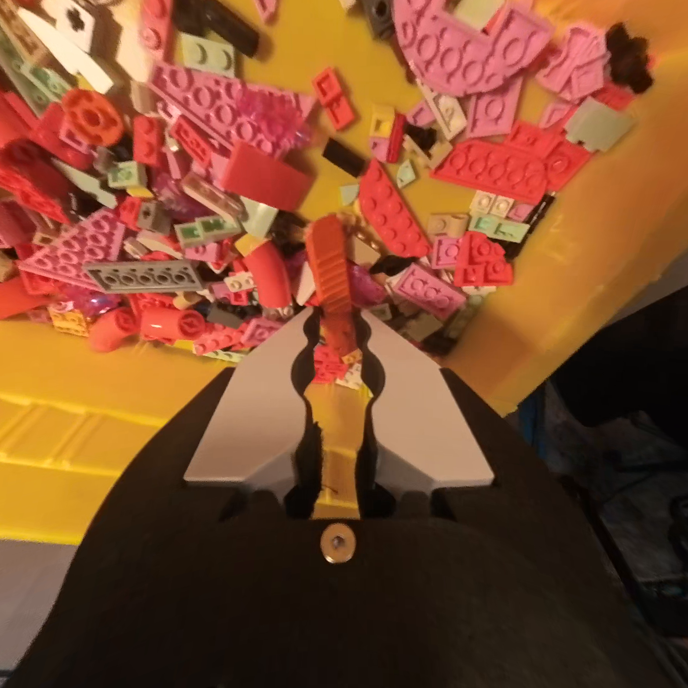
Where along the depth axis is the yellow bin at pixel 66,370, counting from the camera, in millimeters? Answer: approx. 153 mm
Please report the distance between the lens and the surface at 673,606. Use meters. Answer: approx. 1.565 m
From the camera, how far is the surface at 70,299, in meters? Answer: approx. 0.152 m
